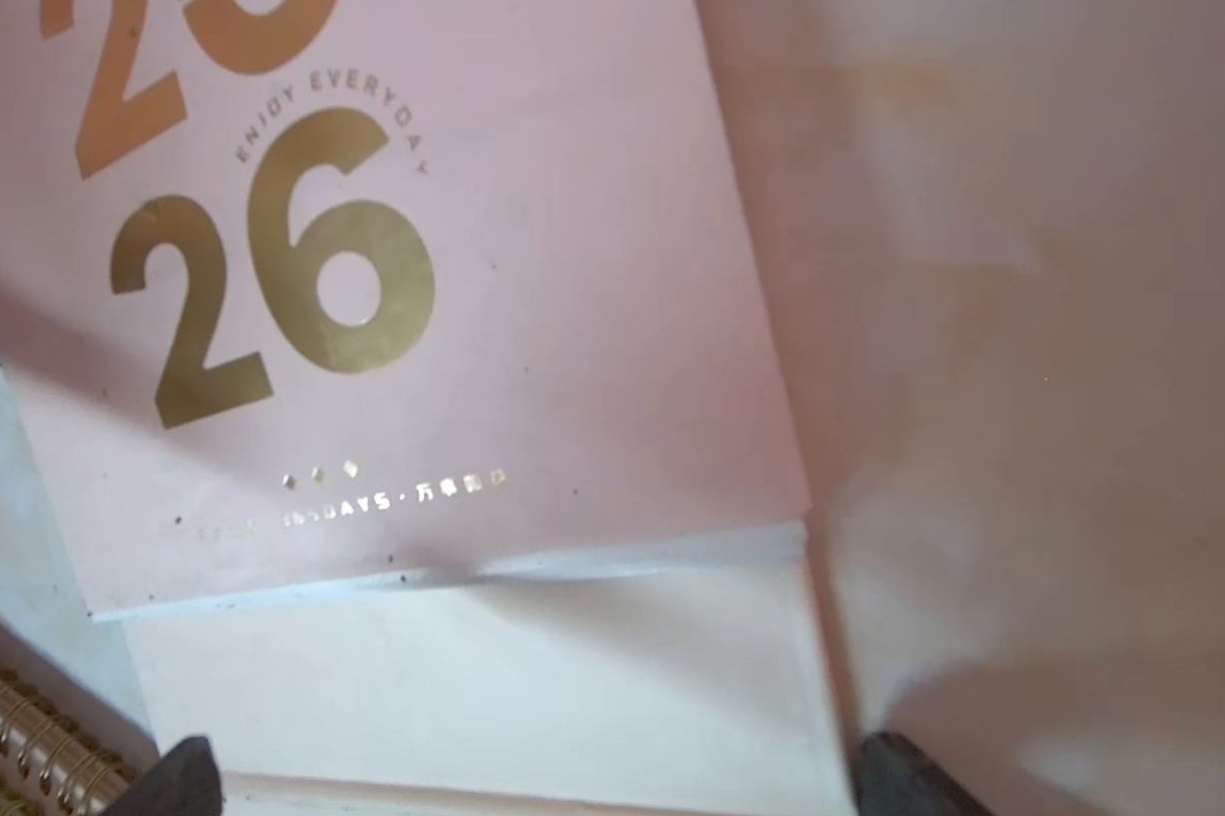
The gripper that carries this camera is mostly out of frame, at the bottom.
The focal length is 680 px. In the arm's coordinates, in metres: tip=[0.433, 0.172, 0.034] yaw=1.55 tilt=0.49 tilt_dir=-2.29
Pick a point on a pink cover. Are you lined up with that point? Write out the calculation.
Pink cover: pixel (585, 385)
Spot straight below the gripper: (580, 705)
Gap right in the image ≈ 0.004 m
Gap up in the image ≈ 0.052 m
Image right, in the arm's axes = (cos(yaw), sin(yaw)) = (cos(1.55), sin(1.55)) = (0.021, 1.000)
Image up, in the arm's axes = (-sin(yaw), cos(yaw)) = (-1.000, 0.021)
Move = gap right × image right + gap up × image up = 0.004 × (0.021, 1.000) + 0.052 × (-1.000, 0.021) = (-0.052, 0.005) m
Goal = tip + move = (0.433, 0.172) + (-0.052, 0.005) = (0.381, 0.177) m
Distance to move = √((-0.052)² + 0.005²) = 0.052 m
Lined up (within 0.02 m)? 0.052 ≥ 0.02, so no
